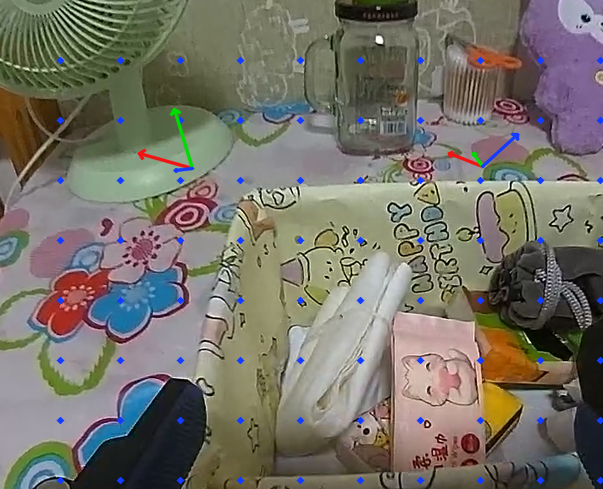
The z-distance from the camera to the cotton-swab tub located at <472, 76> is 48.2 cm.
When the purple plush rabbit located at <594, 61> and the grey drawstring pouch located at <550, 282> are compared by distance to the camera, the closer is the grey drawstring pouch.
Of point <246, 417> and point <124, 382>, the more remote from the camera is point <124, 382>.
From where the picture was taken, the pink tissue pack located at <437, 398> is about 20.2 cm away.
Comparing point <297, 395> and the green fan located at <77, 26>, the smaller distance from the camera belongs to point <297, 395>.
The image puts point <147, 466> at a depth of 8.7 cm.
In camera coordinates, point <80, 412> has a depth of 27.1 cm.
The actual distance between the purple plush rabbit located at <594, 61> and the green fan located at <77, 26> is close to 45.1 cm.
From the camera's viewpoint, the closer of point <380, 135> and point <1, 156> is point <380, 135>.
